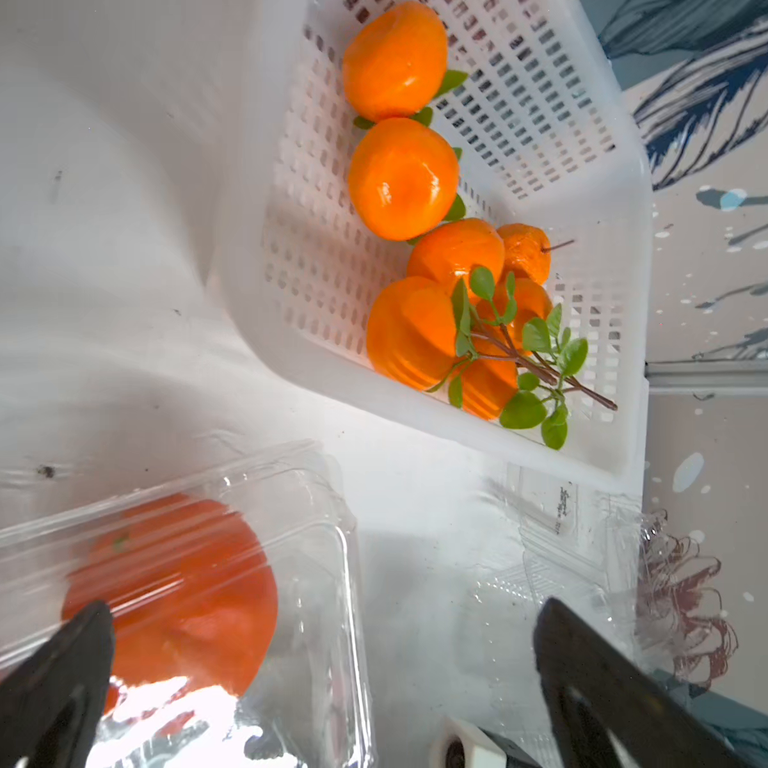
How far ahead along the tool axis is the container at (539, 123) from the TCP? 31 centimeters.
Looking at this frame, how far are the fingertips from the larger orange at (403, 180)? 21 centimeters.
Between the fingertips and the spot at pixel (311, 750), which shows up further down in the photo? The spot at pixel (311, 750).
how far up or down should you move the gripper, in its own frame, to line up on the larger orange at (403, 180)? 7 centimeters up.
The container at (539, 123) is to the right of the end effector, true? Yes.
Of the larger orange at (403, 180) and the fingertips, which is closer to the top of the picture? The larger orange at (403, 180).
